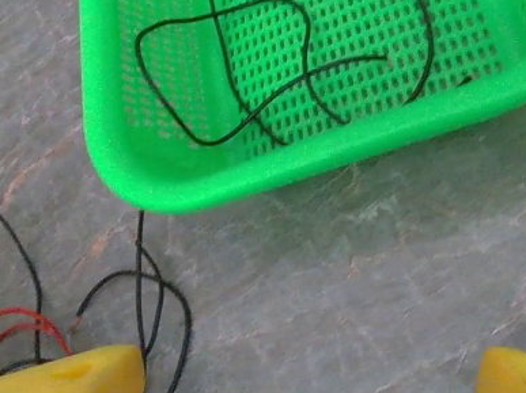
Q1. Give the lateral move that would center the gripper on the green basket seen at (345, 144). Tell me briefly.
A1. About 1.5 centimeters right.

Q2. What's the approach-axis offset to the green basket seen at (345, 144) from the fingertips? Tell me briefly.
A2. That'd be 13.7 centimeters.

